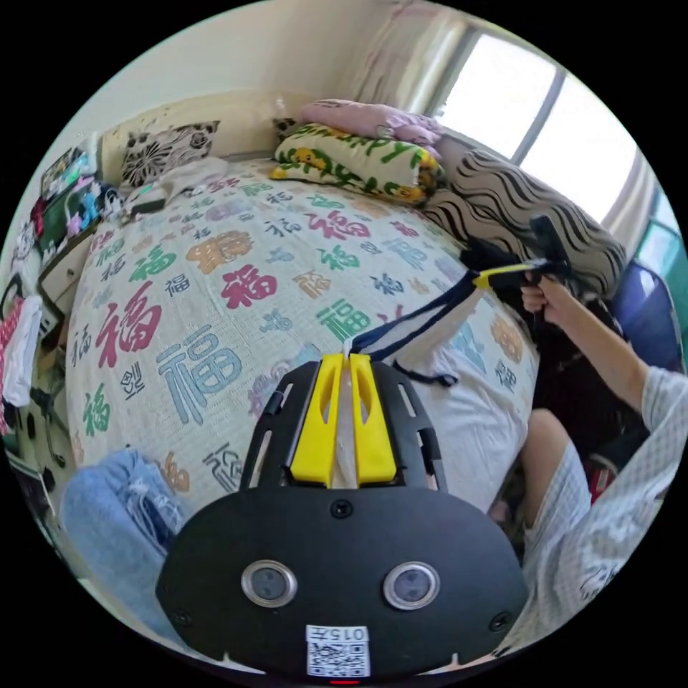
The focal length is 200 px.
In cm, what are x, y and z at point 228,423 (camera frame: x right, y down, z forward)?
(-17.1, 10.5, 25.0)

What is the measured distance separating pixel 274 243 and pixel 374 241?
297 mm

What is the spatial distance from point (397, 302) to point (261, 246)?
1.206 feet

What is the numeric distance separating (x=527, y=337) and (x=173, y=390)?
3.280ft

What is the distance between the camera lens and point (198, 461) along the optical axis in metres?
0.21

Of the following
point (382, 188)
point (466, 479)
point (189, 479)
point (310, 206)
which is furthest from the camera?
point (382, 188)

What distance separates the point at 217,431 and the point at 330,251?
465 mm

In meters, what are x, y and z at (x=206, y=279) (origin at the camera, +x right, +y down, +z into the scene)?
(-0.311, -0.157, 0.364)

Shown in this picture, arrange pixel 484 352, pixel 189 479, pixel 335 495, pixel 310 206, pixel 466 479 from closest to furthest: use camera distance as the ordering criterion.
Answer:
pixel 335 495 → pixel 189 479 → pixel 466 479 → pixel 484 352 → pixel 310 206

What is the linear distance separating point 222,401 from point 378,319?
322 millimetres

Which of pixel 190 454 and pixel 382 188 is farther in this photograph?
pixel 382 188

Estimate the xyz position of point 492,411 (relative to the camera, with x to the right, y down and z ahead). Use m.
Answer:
(0.314, 0.131, 0.355)

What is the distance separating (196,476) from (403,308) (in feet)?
1.63

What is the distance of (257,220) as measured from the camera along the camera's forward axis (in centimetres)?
50.8

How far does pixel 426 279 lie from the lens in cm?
52.7

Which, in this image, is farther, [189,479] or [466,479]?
[466,479]

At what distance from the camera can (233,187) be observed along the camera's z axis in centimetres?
63.0

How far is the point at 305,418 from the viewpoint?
0.264 feet

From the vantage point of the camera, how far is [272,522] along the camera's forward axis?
1.59 inches

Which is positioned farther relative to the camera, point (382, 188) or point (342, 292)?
point (382, 188)

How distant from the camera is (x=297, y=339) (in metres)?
0.34

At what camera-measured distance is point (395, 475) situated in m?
0.06

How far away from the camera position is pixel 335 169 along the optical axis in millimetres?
743
